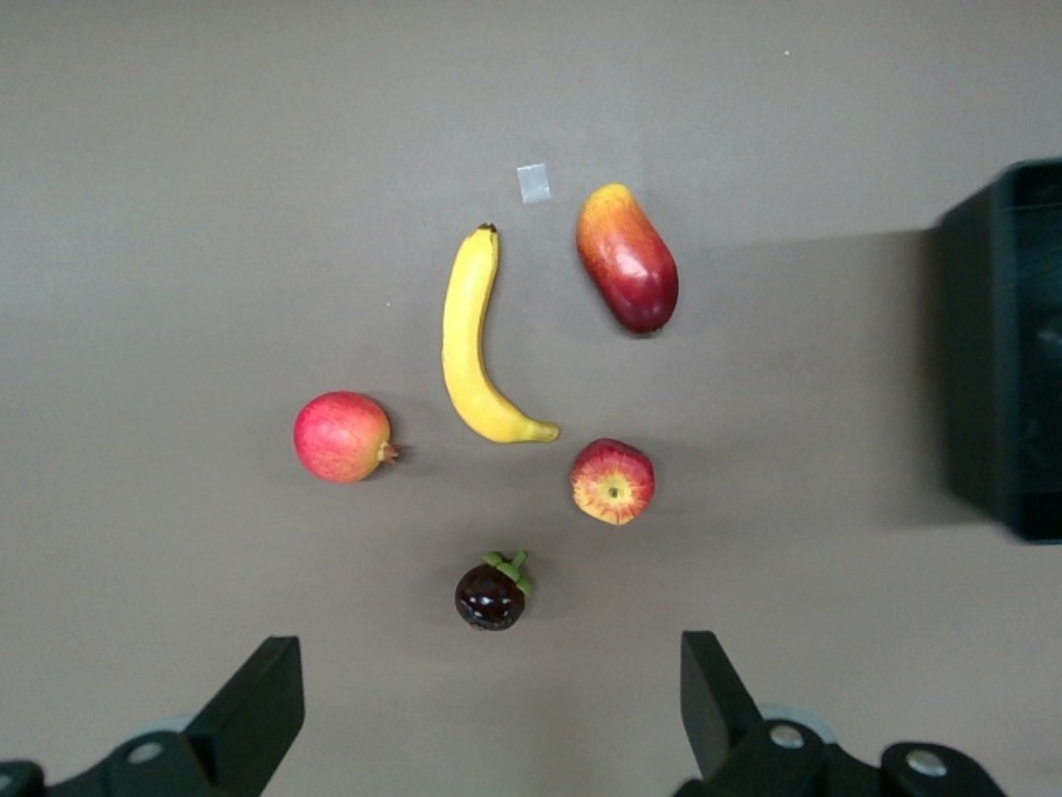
Does a 3 cm opening suffice to grasp the apple @ 614,480 across its width?
(1) Yes (2) No
2
For a two-finger grasp, how wide is the elongated red-yellow fruit @ 628,261?
(1) 11.2 cm (2) 6.1 cm
2
Okay, and how long is the elongated red-yellow fruit @ 628,261?
(1) 11.4 cm (2) 7.0 cm
1
